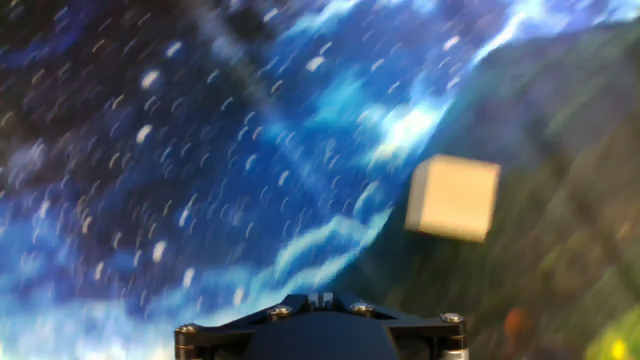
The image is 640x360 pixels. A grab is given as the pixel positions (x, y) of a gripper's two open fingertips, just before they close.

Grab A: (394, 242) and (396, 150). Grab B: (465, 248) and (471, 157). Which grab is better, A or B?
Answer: B

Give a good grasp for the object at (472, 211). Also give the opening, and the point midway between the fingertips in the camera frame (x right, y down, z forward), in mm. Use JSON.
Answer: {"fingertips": [[425, 154], [466, 244]], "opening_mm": 90, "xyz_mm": [113, 12, 418]}

